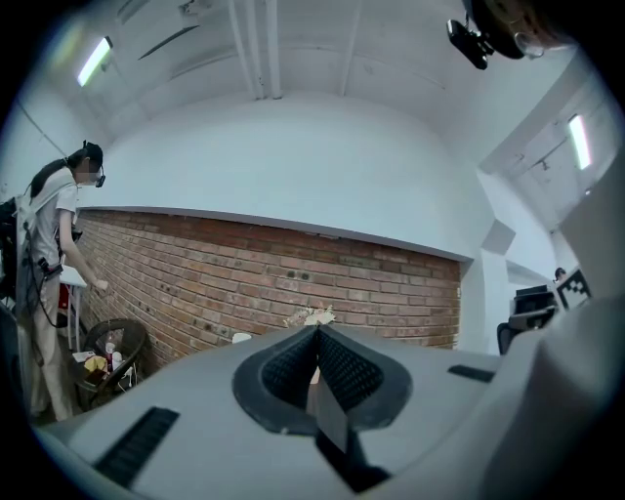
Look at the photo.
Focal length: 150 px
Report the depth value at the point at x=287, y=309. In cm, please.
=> ~68.4 cm
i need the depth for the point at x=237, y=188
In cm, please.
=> ~71.0 cm
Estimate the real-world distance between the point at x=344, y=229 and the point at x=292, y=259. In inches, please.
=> ~11.9 in
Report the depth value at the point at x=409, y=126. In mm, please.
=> ~1049 mm
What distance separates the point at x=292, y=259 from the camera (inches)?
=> ~29.9 in
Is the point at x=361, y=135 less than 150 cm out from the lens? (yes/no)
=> yes
